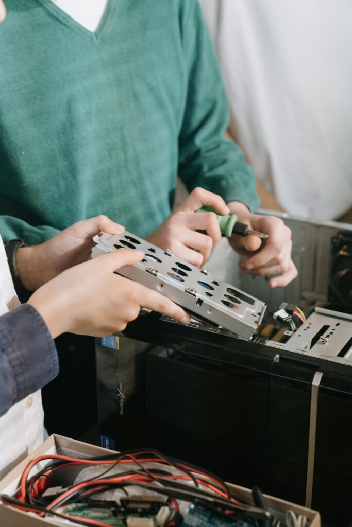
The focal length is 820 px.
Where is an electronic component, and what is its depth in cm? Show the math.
Pixel: (187, 285)
Endpoints: (96, 236), (260, 323)
Size in pixels = √((260 - 96)² + (323 - 236)²) = 186 px
True size ≈ 19.2 cm
Depth = focal length · true size / size in pixels = 820 · 19.2 / 186 = 84.6 cm
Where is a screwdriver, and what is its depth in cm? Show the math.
Pixel: (233, 225)
Endpoints: (198, 209), (266, 239)
Size in pixels = √((266 - 198)² + (239 - 209)²) = 74 px
True size ≈ 9.4 cm
Depth = focal length · true size / size in pixels = 820 · 9.4 / 74 = 104.2 cm
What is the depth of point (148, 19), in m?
1.168
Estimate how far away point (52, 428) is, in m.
1.115
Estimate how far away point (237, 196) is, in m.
1.191
